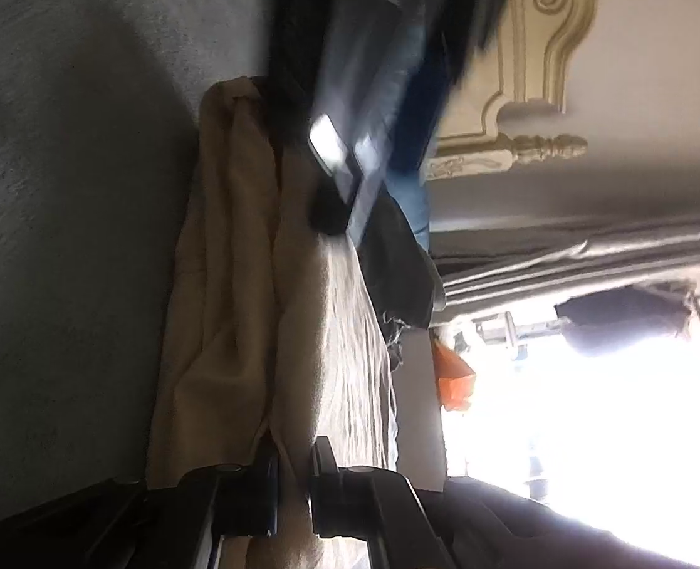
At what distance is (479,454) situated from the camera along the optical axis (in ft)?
7.149

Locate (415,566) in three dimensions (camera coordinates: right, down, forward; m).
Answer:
(0.011, 0.040, 0.058)

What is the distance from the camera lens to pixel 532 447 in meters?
2.157

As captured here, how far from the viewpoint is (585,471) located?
2031 millimetres

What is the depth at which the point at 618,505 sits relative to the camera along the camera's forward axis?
1.894m

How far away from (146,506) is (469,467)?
7.663 ft

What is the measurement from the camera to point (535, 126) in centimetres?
145.9

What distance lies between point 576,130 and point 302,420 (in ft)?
5.605

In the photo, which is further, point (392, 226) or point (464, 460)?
point (464, 460)

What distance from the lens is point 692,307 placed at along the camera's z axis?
1920 mm

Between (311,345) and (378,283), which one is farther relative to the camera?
(378,283)

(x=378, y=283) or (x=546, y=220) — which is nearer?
(x=378, y=283)

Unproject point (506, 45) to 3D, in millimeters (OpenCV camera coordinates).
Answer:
(463, -693, 1170)

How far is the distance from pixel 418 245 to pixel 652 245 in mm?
1530

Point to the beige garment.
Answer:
[235, 282]

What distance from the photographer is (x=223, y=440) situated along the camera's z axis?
11.5 centimetres

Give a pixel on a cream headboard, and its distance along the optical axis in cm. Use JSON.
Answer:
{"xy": [536, 63], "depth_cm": 122.1}

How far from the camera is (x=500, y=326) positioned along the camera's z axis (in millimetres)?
2396

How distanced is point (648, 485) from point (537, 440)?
69.3 cm
